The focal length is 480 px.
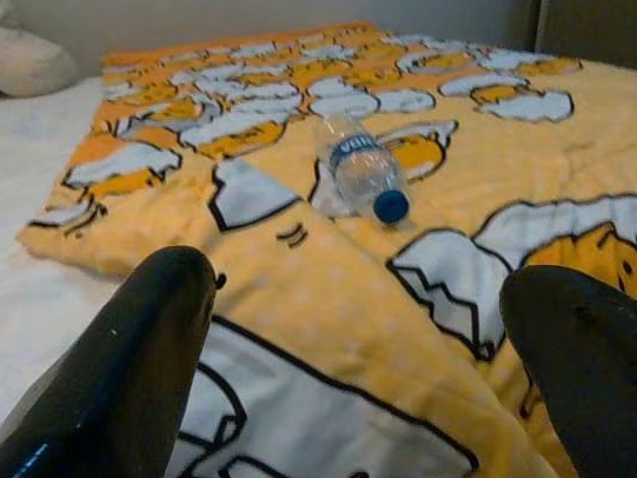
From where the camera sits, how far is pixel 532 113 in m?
0.623

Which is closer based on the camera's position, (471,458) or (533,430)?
(471,458)

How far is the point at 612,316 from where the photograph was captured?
73 millimetres

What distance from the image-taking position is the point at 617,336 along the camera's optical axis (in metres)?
0.070

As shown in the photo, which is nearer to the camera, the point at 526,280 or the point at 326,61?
the point at 526,280

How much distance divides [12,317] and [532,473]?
0.408 m

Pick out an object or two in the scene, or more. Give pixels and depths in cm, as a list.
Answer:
- bottle (363, 173): 43.9 cm

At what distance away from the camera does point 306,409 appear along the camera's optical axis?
30.9cm

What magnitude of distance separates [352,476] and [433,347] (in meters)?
0.101

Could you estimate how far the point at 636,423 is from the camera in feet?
0.217

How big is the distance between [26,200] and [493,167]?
1.777 feet

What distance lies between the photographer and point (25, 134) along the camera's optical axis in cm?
84.9

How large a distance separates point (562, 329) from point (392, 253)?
0.308 metres

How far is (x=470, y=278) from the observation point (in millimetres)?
381

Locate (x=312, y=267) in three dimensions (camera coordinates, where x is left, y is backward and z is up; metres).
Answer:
(0.004, -0.332, -0.020)

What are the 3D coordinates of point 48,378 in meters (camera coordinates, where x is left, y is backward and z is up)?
(0.035, -0.062, -0.018)

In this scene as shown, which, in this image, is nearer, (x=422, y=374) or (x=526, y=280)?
(x=526, y=280)

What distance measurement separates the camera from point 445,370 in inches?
12.30
